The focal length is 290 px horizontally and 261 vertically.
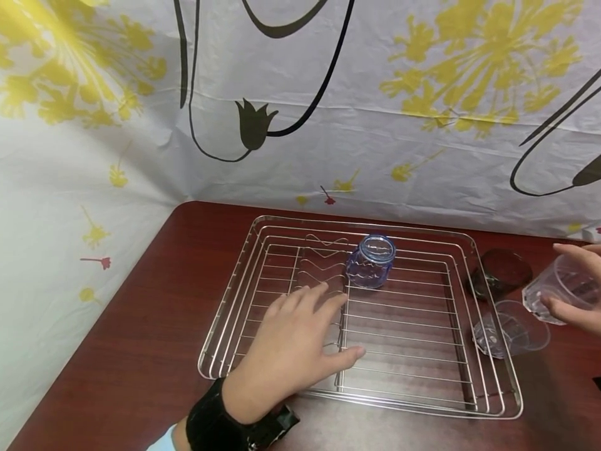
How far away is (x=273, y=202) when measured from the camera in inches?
27.53

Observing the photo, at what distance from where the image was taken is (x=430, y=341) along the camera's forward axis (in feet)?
1.598

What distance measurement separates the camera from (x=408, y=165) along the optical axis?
53.3 centimetres

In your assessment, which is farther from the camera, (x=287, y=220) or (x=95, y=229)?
(x=287, y=220)

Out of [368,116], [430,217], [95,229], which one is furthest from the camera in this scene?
[430,217]

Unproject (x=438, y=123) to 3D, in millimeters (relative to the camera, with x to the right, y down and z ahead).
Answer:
(222, -183, 458)

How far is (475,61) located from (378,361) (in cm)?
51.0

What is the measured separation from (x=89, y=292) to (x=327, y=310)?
0.418 metres

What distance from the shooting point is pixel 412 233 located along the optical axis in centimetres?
53.5

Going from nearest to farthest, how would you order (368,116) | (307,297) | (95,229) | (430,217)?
(307,297) < (368,116) < (95,229) < (430,217)

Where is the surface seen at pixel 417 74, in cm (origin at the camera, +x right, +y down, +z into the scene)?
(16.6, -23.8, 40.8)

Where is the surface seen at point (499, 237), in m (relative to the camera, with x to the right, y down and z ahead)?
(0.449, 0.030, 0.634)

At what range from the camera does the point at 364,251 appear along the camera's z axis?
49.0 cm

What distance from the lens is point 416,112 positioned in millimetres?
449

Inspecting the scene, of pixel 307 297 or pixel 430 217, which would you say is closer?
pixel 307 297

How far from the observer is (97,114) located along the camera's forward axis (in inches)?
17.75

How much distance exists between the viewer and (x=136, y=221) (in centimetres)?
60.4

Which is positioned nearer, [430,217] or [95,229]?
[95,229]

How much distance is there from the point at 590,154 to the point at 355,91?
397 millimetres

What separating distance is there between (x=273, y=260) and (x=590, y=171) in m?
0.602

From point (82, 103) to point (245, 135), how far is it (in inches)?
9.10

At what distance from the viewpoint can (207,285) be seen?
58.5cm

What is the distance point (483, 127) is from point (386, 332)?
41.3 centimetres
